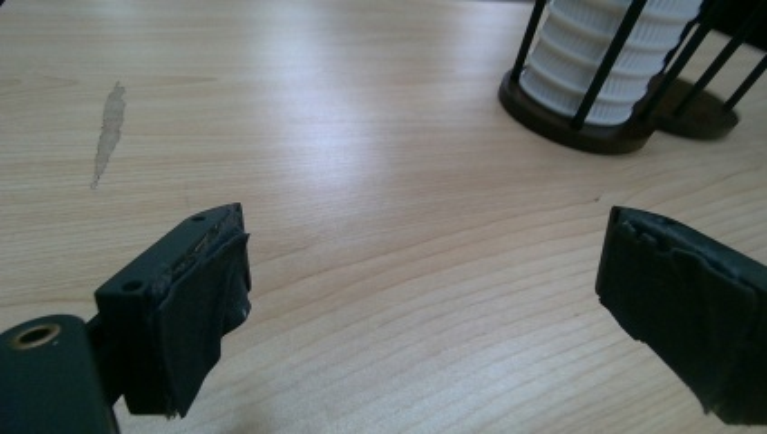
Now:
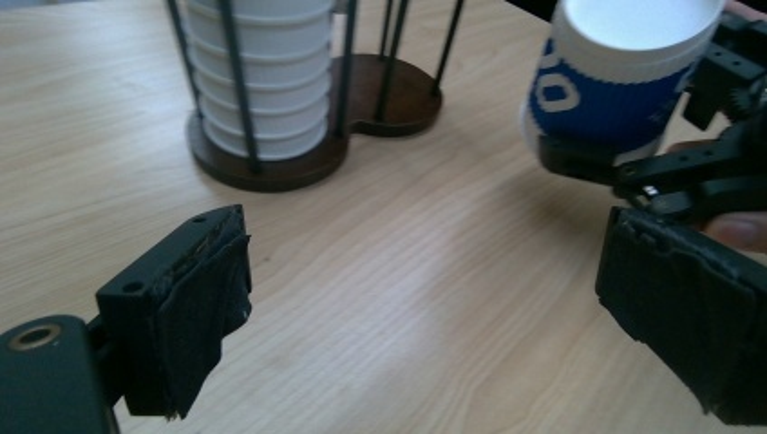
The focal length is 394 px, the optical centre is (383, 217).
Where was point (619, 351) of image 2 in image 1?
out of view
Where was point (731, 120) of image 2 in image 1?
out of view
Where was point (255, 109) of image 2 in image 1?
[611, 65]
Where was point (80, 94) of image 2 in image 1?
[405, 49]
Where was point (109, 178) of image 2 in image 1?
[443, 107]
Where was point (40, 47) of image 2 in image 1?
[370, 15]
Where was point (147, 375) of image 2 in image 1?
on the gripper
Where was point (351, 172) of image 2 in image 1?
[653, 155]
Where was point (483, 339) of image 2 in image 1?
out of view
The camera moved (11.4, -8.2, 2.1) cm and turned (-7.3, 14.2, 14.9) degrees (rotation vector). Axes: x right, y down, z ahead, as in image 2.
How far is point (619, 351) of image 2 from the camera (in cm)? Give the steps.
Same point in image 1: out of view, so can't triangulate
Depth: about 20.5 cm
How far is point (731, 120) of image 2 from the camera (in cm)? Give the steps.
Same point in image 1: out of view, so can't triangulate
Depth: about 19.5 cm
